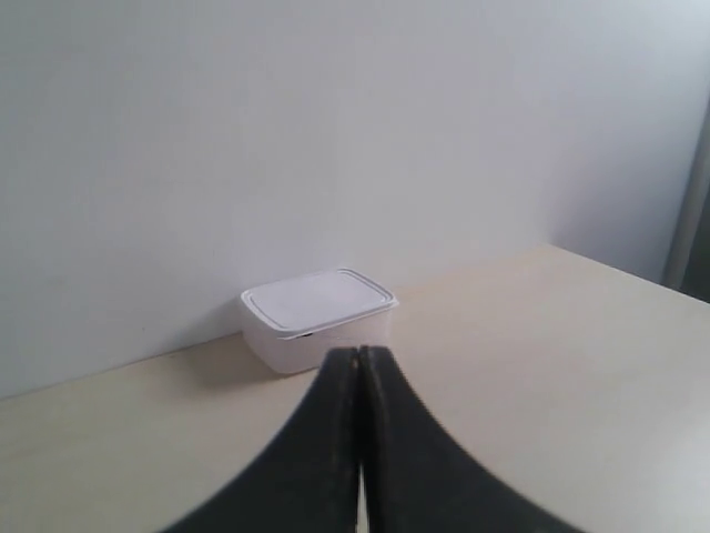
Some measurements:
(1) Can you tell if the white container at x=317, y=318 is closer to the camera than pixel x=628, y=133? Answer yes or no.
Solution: Yes
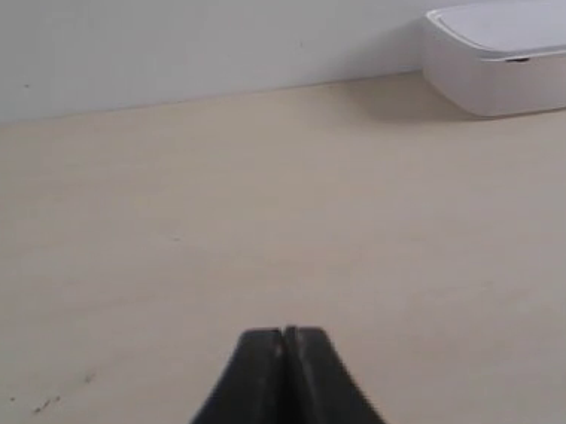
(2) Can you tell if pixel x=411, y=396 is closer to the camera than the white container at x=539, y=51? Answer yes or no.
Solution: Yes
